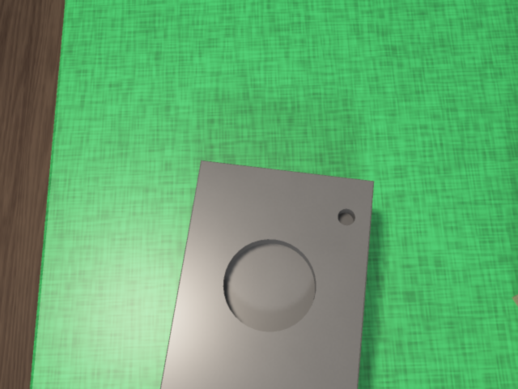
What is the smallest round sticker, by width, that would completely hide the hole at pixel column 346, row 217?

0.3 inches

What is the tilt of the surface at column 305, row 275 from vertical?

90 degrees

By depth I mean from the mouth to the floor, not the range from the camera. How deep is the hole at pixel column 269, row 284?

0.3 inches

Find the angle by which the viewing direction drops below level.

71 degrees

